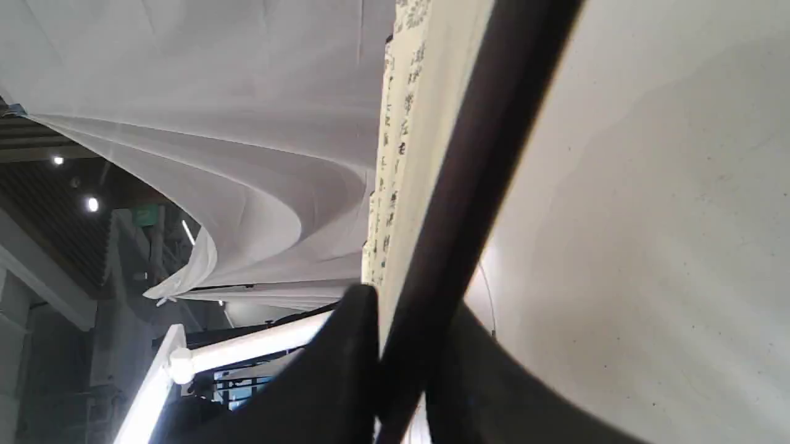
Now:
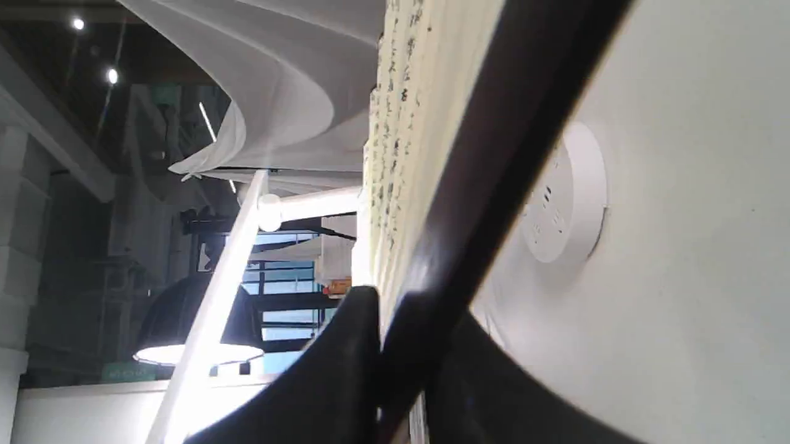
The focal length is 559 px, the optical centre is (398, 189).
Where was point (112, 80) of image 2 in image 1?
[93, 208]
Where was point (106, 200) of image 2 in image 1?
[87, 328]
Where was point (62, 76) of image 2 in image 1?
[43, 209]
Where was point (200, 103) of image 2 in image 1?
[183, 221]
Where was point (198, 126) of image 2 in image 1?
[182, 243]
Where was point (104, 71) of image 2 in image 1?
[84, 201]
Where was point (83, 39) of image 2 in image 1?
[64, 173]
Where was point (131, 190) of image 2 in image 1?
[113, 315]
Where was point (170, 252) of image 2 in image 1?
hidden
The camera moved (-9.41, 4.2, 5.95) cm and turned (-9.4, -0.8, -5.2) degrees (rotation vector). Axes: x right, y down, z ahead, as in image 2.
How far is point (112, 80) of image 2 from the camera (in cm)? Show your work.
In image 1: (93, 208)
Lens distortion: small
Corrected for the turn = (93, 208) rotated by (9.4, 0.8, 5.2) degrees = (103, 89)
Parallax in x = 103 - 112 = -9 px, too small to triangulate
Depth ~ 403.6 cm
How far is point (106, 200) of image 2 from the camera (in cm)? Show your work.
In image 1: (87, 328)
Lens distortion: small
Corrected for the turn = (87, 328) rotated by (9.4, 0.8, 5.2) degrees = (97, 206)
Parallax in x = 97 - 106 = -9 px, too small to triangulate
Depth ~ 404.4 cm
